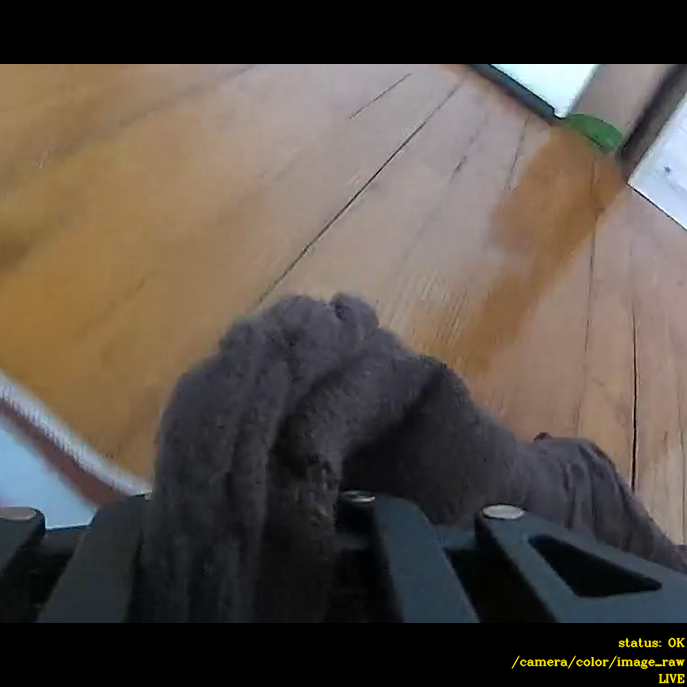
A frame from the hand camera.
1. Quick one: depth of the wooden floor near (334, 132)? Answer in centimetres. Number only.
68.2
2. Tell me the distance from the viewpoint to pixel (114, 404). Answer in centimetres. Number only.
34.0
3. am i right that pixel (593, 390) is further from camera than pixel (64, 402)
yes
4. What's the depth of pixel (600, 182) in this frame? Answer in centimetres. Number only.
103.2
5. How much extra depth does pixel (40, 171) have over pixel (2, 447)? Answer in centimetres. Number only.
14.2
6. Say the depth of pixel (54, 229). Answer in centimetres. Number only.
40.4
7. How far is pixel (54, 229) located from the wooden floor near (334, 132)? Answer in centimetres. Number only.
36.1
